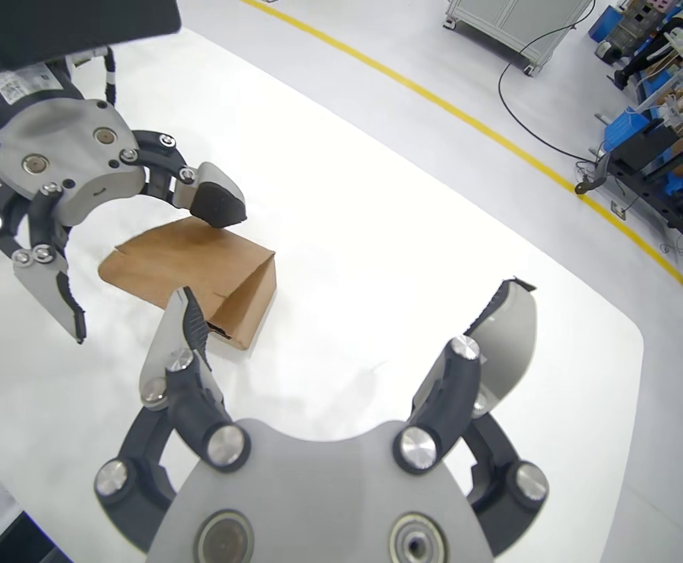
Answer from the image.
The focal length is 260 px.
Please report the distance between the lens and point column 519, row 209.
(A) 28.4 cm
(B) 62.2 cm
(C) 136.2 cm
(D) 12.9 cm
C
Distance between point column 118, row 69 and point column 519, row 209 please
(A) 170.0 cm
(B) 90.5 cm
A
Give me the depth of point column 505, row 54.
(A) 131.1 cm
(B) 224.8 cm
B
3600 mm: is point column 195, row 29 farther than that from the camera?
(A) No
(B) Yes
A
